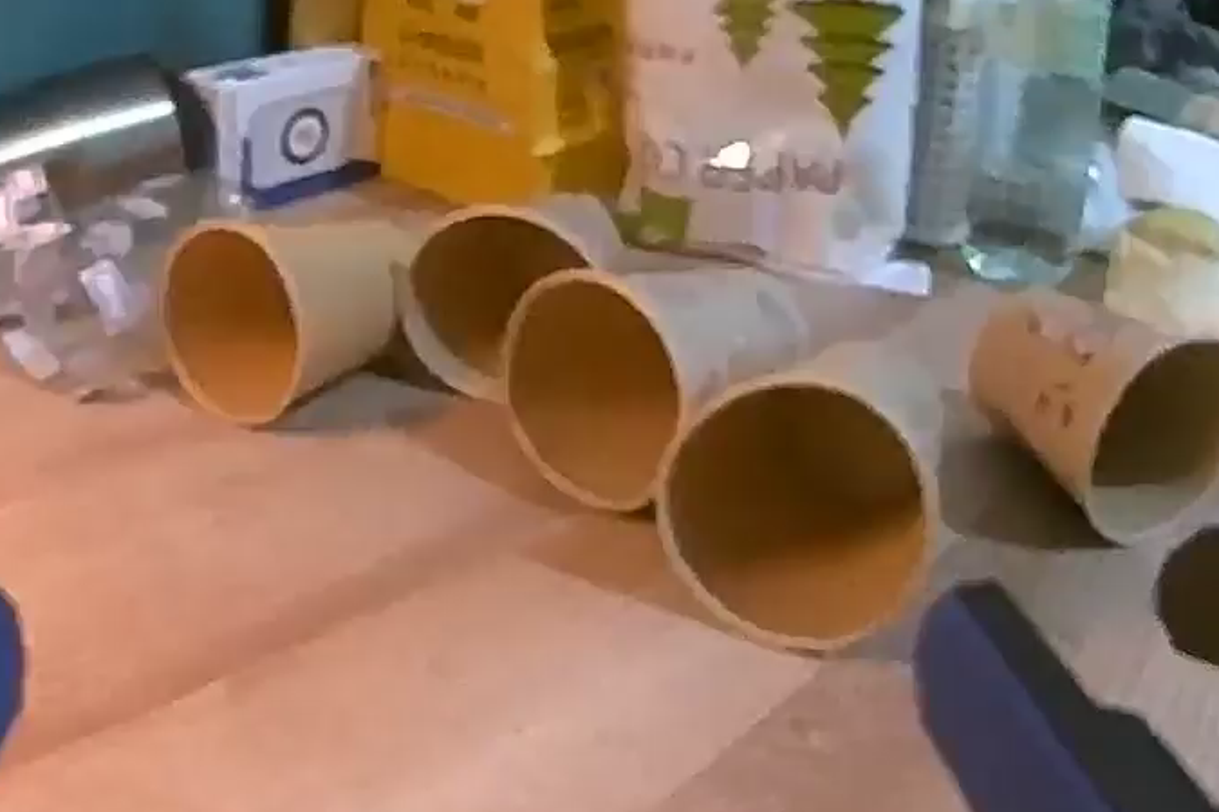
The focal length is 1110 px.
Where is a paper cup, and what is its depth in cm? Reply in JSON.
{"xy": [1174, 401], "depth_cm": 32.1}
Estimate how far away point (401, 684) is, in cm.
25.7
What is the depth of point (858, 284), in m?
0.500
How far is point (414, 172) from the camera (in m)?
0.623
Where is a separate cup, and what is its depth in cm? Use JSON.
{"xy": [271, 304], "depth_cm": 38.5}
